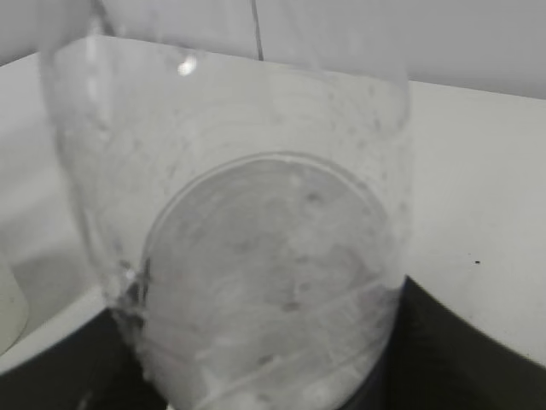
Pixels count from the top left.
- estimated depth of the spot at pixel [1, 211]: 14 in
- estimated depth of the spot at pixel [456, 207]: 11 in
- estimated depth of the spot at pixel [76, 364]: 3 in
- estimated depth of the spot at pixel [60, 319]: 10 in
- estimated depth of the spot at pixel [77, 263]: 12 in
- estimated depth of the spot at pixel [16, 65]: 29 in
